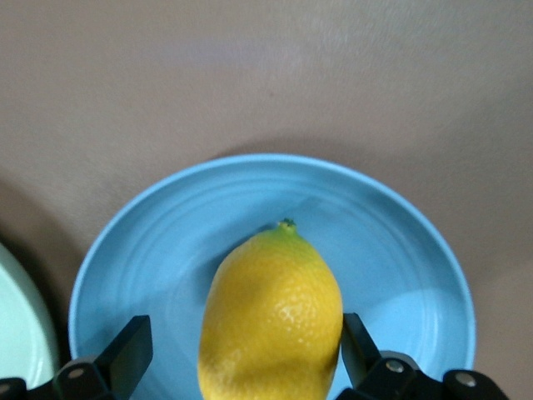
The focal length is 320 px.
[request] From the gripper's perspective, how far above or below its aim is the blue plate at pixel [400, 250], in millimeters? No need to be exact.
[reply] up: 36
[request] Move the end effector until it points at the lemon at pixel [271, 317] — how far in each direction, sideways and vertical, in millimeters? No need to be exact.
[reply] right: 11, then up: 22
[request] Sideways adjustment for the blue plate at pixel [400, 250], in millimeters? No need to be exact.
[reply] right: 75
